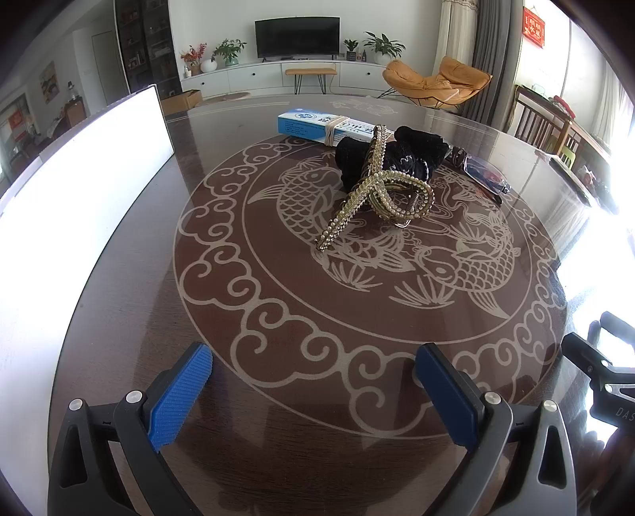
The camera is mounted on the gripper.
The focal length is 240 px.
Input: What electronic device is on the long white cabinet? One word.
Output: Television
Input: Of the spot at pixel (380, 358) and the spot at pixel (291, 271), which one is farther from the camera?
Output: the spot at pixel (291, 271)
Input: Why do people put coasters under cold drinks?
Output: Coasters catch the moisture that drips off the glass, so it doesn't mark the surface below.
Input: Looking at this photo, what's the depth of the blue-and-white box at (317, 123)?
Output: approx. 8.5 inches
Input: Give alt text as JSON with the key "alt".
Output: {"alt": "A robot gripper over a dark, shiny table with a decorative pattern and a few small items, in a bright living room."}
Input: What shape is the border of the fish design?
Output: The border around the fish design is round.
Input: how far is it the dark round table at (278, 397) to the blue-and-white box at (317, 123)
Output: approx. 9.6 inches
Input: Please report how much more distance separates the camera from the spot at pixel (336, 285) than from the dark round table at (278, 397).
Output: approx. 1.4 inches
